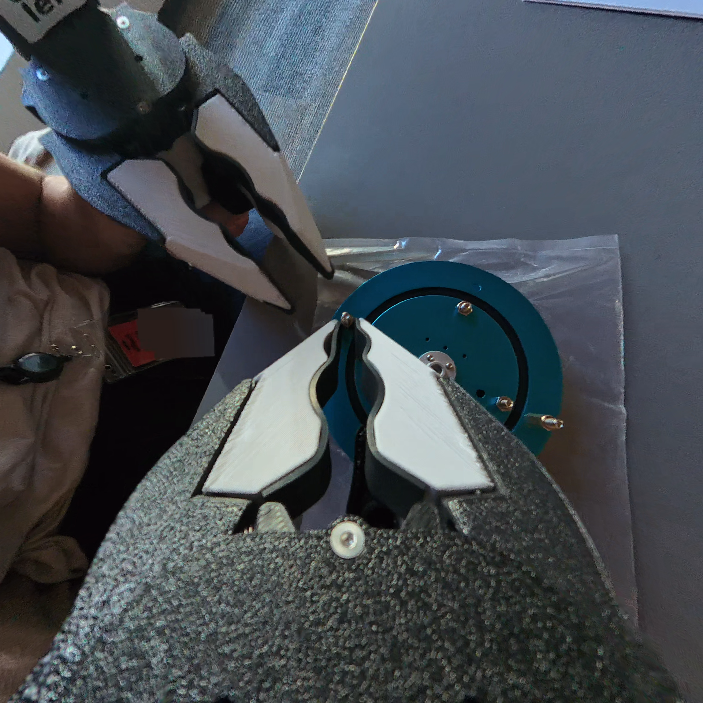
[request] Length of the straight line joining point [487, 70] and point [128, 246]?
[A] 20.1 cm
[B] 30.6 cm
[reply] B
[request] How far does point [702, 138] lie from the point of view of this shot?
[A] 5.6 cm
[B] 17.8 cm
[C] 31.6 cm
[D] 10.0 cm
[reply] B
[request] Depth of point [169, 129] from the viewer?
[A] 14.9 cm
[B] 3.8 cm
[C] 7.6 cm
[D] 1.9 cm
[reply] A
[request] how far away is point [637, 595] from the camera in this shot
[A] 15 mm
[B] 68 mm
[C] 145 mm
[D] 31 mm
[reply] C
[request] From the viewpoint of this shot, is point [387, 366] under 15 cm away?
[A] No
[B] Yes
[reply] B
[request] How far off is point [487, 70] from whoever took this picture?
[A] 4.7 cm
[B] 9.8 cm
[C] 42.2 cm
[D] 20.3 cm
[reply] D
